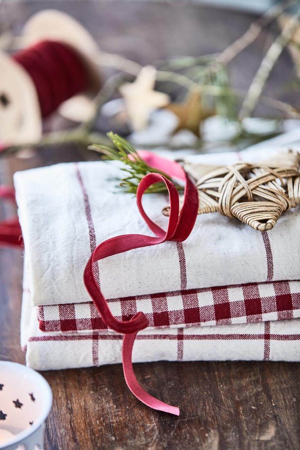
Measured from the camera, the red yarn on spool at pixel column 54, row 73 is 88.4 centimetres away.
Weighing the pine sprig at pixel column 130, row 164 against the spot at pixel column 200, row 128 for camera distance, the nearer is the pine sprig at pixel column 130, row 164.
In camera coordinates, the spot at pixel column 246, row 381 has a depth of 55.7 centimetres.
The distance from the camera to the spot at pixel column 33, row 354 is 55.9 centimetres.
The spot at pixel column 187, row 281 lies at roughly 53.6 centimetres from the camera.
